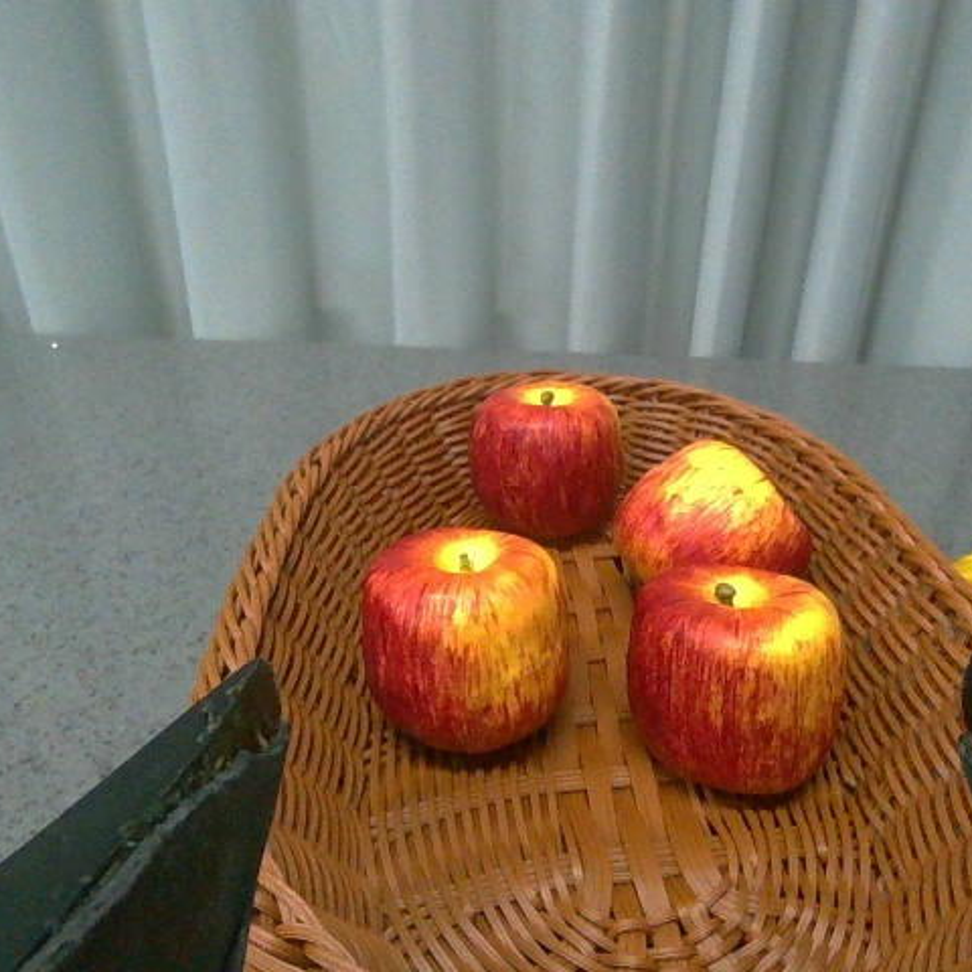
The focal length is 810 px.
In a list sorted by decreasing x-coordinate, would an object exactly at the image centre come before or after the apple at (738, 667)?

after

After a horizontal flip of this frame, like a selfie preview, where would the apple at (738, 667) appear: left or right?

left

